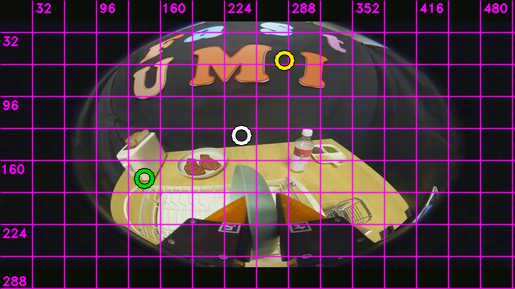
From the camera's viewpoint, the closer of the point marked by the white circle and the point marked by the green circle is the point marked by the green circle.
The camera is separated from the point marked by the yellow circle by 0.403m.
